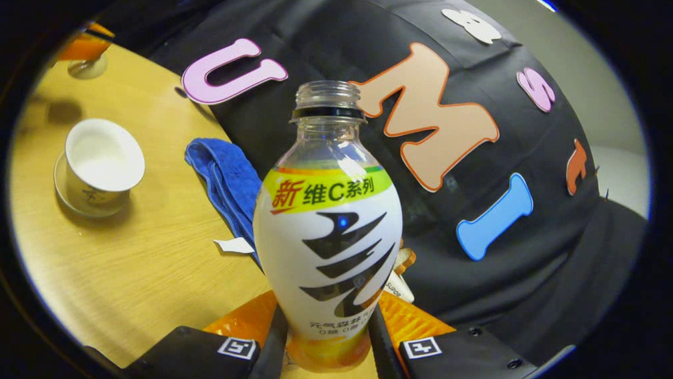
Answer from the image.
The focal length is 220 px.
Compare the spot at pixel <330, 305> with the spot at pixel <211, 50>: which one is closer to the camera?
the spot at pixel <330, 305>
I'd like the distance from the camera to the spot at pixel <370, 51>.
~18.8 inches
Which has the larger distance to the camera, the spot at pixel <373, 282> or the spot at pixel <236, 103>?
the spot at pixel <236, 103>
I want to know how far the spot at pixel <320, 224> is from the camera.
~2.4 inches
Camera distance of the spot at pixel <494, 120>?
~18.7 inches
